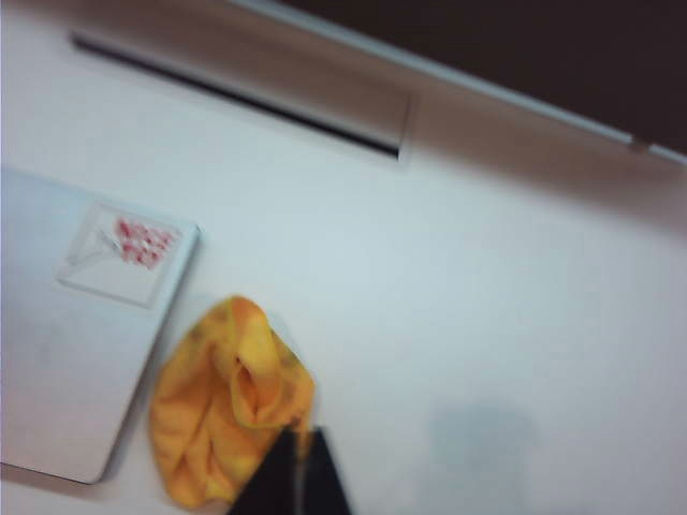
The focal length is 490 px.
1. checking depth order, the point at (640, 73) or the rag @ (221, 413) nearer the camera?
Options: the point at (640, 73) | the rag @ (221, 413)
the rag @ (221, 413)
